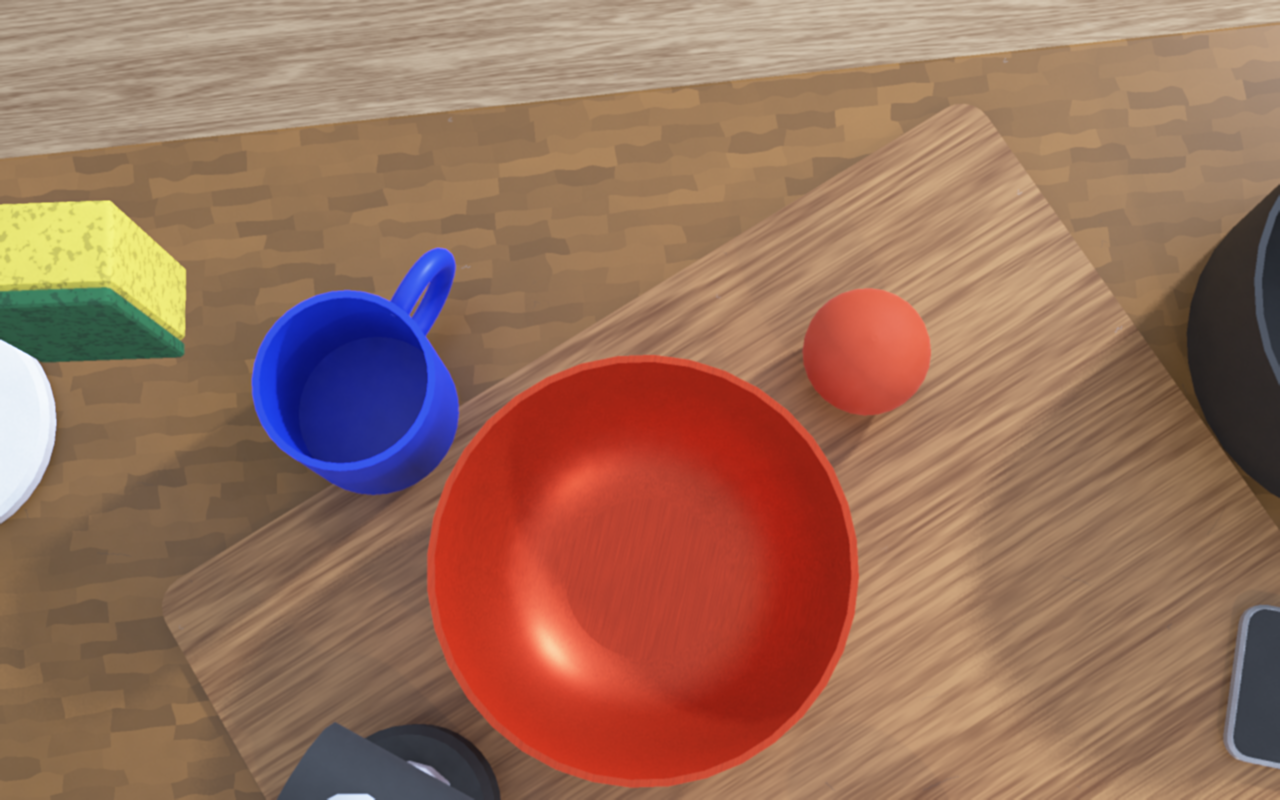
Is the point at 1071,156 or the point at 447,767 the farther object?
the point at 1071,156

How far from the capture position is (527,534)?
0.72 meters

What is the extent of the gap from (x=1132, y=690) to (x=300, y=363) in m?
0.40

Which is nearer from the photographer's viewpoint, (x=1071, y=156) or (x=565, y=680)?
(x=565, y=680)

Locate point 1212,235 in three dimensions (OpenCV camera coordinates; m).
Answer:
(0.270, -0.078, 0.762)

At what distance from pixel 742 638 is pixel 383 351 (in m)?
0.21

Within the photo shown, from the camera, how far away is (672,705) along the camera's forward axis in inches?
27.88

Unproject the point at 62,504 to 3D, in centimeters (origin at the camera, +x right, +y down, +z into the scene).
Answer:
(-26.7, 4.8, 74.6)

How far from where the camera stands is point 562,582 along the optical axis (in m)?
0.73

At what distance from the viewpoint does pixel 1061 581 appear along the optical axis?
2.398 ft

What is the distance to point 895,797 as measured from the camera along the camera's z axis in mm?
714

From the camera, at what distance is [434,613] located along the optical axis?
0.66 meters

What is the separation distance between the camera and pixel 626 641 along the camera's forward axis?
0.72 m

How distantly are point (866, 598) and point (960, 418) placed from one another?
9.4 centimetres

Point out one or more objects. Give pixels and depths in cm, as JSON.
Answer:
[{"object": "sponge", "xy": [87, 285], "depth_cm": 54.2}, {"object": "ball", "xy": [866, 351], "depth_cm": 69.4}]

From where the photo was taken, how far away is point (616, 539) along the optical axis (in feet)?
2.40

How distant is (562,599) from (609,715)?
5.8 cm

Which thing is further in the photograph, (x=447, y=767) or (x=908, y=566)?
(x=908, y=566)
